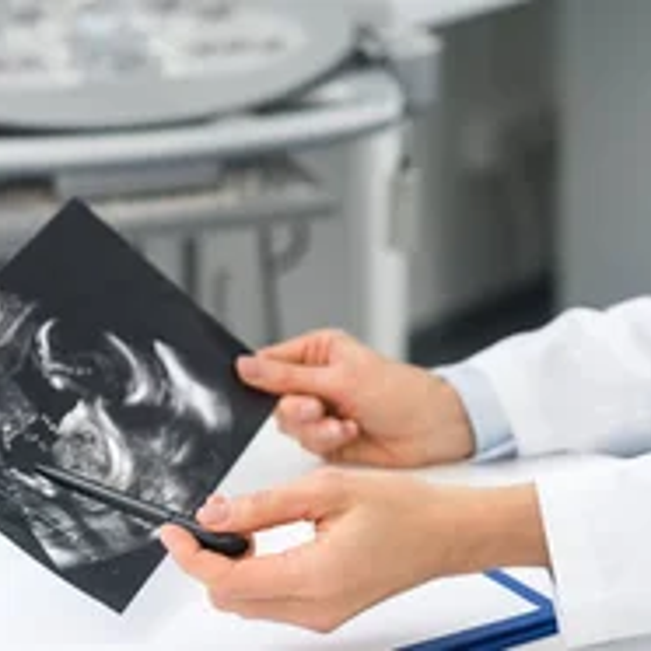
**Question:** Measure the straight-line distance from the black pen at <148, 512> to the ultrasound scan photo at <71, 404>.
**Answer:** Close to 102 millimetres.

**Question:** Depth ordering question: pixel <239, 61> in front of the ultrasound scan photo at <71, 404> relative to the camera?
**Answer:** no

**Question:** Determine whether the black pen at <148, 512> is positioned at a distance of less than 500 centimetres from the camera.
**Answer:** yes

